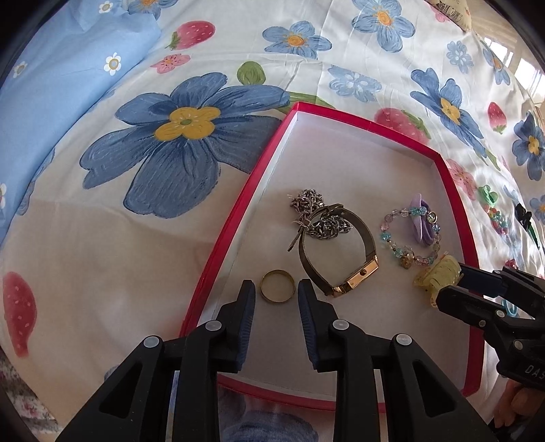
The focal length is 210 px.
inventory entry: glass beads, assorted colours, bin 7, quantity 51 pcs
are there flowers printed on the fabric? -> yes, there are
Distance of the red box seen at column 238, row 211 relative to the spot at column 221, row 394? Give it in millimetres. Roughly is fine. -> around 113 millimetres
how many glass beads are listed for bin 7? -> the entry lists 51 pcs.
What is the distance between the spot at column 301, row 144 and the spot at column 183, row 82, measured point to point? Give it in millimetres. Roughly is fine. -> around 239 millimetres
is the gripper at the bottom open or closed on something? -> the bottom gripper is open, with its fingers apart.
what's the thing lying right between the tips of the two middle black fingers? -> it's a small thin ring.
